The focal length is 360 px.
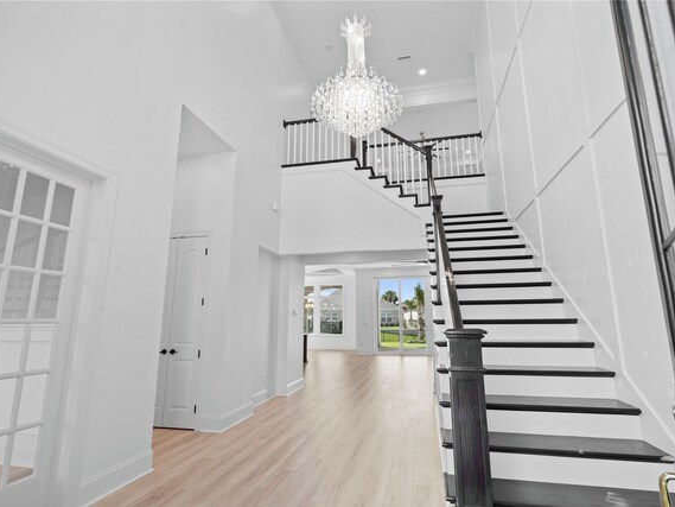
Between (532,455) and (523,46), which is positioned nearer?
(532,455)

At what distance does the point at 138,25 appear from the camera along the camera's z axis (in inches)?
125

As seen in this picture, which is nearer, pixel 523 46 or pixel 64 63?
pixel 64 63

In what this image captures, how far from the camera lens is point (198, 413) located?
429cm

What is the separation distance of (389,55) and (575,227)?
6.74 m

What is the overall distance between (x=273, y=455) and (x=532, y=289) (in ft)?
9.78

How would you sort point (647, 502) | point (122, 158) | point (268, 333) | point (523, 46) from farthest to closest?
point (268, 333), point (523, 46), point (122, 158), point (647, 502)

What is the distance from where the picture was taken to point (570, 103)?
9.12 feet

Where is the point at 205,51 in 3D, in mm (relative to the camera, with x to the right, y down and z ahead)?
(-1511, -2326, 4247)

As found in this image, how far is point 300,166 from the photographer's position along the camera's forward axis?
6494 millimetres

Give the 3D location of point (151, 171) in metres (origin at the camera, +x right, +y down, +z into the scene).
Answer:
(-1.64, -0.72, 3.27)

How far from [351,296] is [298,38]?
9.26 metres

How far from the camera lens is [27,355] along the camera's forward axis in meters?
2.43

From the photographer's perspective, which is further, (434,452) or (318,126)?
(318,126)

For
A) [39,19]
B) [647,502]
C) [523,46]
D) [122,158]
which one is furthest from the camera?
[523,46]

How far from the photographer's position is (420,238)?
6043 millimetres

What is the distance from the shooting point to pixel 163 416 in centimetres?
445

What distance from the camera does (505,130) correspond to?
16.2 feet

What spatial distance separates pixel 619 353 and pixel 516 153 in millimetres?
2985

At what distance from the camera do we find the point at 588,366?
2615mm

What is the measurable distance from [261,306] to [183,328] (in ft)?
5.01

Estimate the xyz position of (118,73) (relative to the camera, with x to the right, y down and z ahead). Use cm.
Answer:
(-172, -142, 293)

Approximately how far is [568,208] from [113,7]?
4.01 meters
